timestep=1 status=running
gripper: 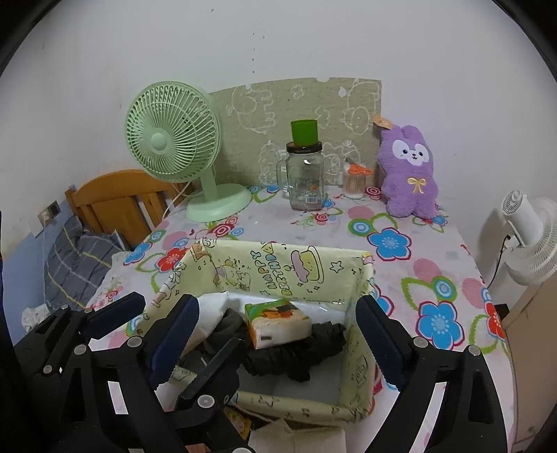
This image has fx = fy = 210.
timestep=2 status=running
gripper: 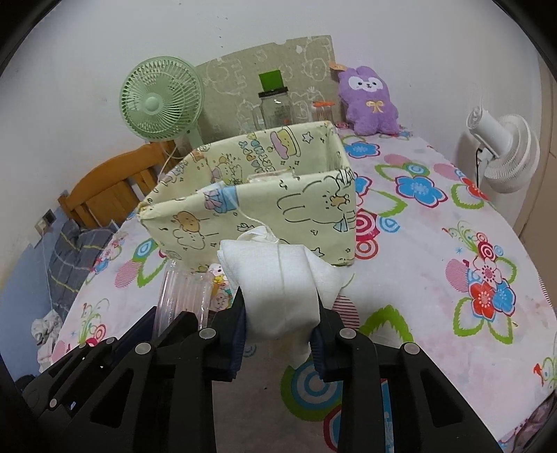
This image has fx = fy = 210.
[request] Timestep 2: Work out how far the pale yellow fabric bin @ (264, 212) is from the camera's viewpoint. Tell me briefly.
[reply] The camera is 155 millimetres from the pale yellow fabric bin @ (264, 212).
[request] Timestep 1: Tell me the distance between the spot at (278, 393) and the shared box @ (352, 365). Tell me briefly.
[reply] It comes to 81 millimetres.
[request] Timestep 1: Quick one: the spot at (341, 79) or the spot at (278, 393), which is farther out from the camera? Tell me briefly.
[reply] The spot at (341, 79) is the more distant one.
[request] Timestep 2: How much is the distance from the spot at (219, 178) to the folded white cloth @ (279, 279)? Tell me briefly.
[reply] About 242 millimetres apart.
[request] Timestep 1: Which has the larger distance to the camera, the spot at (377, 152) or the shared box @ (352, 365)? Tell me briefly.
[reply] The spot at (377, 152) is farther.
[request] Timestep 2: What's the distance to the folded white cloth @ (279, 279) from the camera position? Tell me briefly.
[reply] Close to 99 millimetres.
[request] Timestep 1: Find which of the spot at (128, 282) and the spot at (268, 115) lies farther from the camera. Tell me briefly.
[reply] It would be the spot at (268, 115).
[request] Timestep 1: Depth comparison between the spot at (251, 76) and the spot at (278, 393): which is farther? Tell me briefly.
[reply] That would be the spot at (251, 76).
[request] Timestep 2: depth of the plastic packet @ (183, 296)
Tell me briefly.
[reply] Somewhere near 124 millimetres.
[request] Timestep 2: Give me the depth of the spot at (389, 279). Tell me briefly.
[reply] It's 169 millimetres away.
